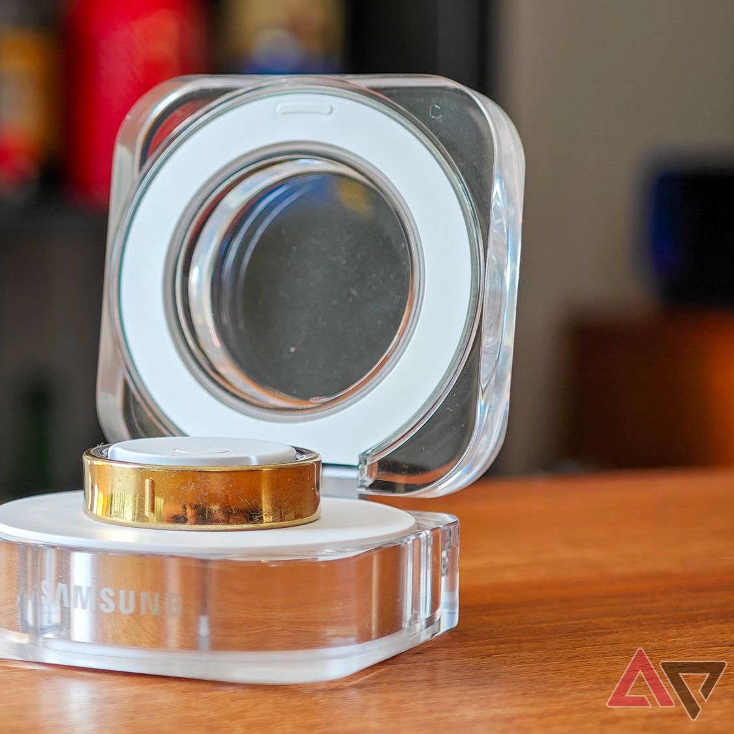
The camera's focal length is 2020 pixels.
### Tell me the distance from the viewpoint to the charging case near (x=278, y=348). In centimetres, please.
22.9cm

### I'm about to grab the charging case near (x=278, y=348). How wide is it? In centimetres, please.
4.4cm

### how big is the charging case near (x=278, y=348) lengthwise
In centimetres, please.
7.2cm

